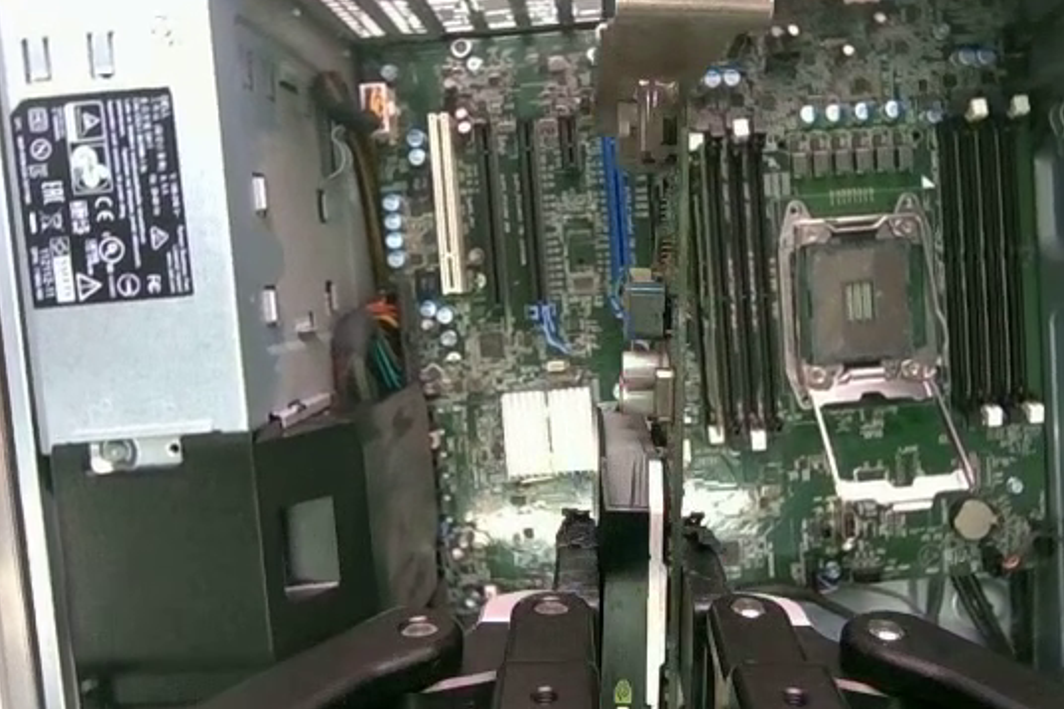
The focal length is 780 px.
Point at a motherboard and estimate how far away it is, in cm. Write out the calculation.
Pixel: (848, 271)
Opposite edges: (407, 317), (1034, 256)
Apparent span = √((1034 − 407)² + (317 − 256)²) = 630 px
Actual span ≈ 30.9 cm
Distance from the camera = focal length × actual span / apparent span = 780 × 30.9 / 630 = 38.3 cm
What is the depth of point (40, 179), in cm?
23.7
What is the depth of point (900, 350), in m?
0.384
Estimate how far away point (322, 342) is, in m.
0.313
